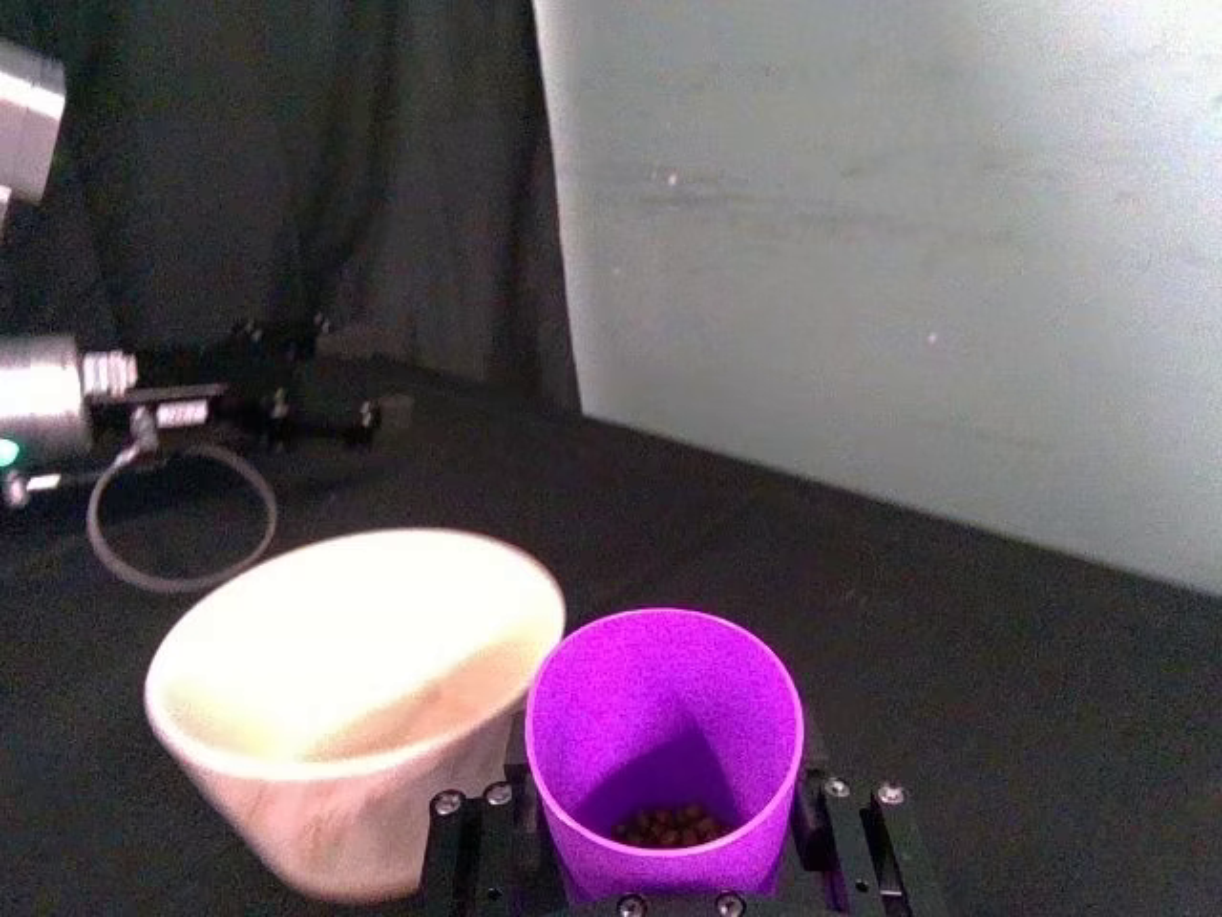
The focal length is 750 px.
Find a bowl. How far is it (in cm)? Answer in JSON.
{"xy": [342, 679], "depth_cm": 30.9}
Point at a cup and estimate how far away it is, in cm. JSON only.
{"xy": [663, 734], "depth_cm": 17.1}
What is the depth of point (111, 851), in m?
0.261
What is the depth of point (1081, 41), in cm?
59.2
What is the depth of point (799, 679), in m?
0.345
